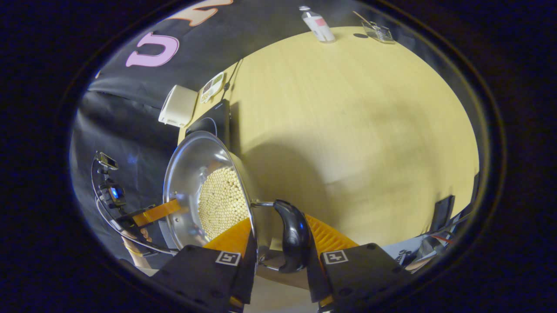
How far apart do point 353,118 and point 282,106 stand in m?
0.17

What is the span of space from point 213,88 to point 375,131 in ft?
2.06

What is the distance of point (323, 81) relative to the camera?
27.2cm

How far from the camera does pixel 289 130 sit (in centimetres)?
30.1

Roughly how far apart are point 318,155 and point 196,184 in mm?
263

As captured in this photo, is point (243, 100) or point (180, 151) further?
point (243, 100)

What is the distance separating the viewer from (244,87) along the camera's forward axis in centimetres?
41.6

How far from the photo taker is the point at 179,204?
0.24 m

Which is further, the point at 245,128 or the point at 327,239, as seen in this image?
the point at 245,128

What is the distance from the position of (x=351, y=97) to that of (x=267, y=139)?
0.723 feet

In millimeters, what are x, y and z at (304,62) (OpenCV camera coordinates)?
(73, -321, 306)

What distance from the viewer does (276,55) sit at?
1.213 feet

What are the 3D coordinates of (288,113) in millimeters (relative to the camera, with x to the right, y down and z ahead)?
(23, -122, 308)

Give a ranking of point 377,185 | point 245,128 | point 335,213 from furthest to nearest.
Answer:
point 245,128 → point 335,213 → point 377,185

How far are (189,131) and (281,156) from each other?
1.304 feet

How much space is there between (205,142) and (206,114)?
0.911 ft

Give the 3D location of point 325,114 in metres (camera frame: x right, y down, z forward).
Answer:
(0.095, -0.104, 0.261)

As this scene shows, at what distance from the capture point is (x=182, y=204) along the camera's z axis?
0.25m

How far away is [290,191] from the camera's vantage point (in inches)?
11.02

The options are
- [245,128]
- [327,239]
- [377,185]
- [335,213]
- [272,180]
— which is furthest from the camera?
[245,128]

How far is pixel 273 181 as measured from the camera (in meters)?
0.30

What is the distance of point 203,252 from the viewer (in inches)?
2.31

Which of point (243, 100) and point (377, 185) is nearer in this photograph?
point (377, 185)
